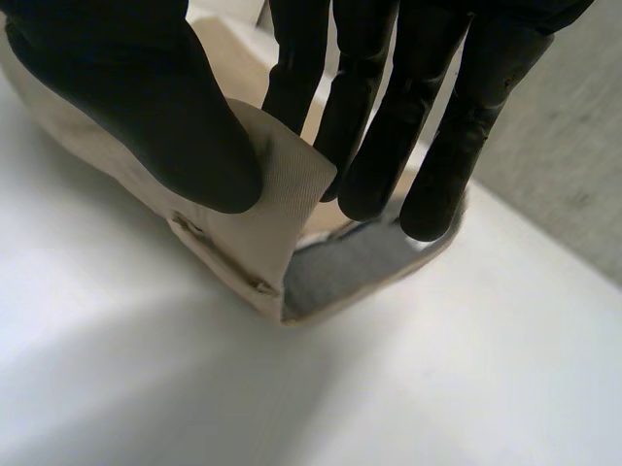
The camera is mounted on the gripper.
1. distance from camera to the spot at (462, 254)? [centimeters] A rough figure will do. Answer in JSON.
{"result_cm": 36}
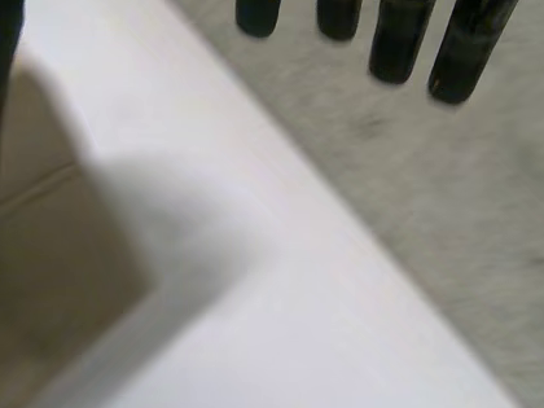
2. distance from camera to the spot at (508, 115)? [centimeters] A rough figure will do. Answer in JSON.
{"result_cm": 47}
